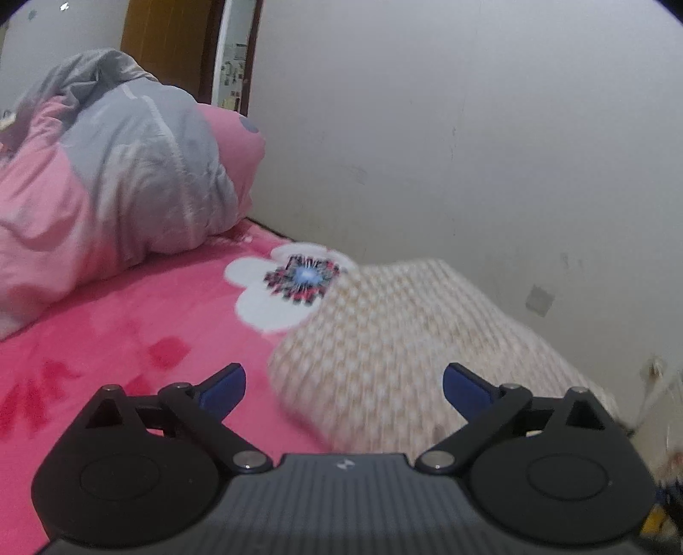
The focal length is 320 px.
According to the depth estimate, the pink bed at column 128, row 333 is 31 centimetres from the camera.
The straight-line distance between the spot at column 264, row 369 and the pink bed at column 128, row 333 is 18 centimetres.
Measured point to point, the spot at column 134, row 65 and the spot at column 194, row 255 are 48 centimetres apart.
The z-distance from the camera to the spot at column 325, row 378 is 21 centimetres.
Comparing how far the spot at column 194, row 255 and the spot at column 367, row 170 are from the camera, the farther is the spot at column 367, row 170.
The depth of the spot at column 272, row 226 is 172 centimetres.
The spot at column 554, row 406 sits 8 centimetres from the camera.
